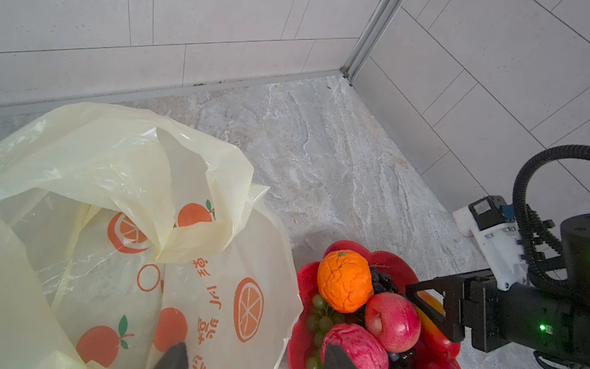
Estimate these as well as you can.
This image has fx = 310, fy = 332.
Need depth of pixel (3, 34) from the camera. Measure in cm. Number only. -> 36
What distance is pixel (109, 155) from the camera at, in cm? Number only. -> 21
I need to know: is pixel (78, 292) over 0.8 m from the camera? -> no
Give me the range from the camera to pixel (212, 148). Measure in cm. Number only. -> 23
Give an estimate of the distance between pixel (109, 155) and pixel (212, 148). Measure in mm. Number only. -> 75
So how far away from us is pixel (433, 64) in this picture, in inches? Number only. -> 28
